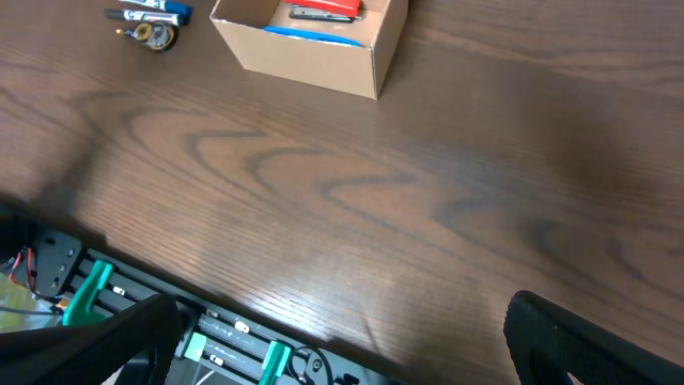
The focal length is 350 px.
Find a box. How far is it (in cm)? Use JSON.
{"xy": [345, 68], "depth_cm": 39.1}
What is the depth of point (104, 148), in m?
0.473
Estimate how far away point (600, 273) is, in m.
0.346
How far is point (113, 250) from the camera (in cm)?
42.8
